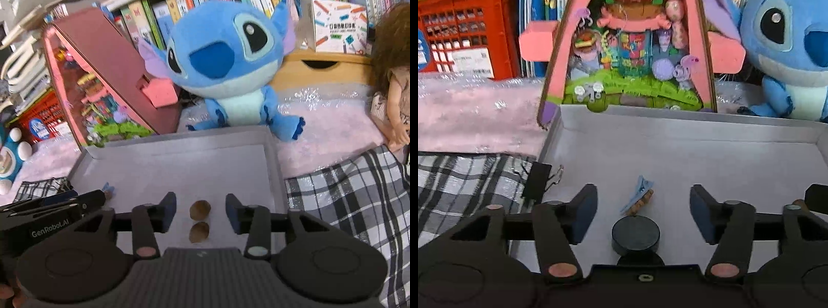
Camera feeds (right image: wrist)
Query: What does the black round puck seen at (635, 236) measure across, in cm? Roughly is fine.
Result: 3
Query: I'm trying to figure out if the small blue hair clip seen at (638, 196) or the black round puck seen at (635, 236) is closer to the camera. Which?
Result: black round puck
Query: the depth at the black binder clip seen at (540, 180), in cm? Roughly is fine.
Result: 18
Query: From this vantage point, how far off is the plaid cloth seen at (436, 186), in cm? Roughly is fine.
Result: 19
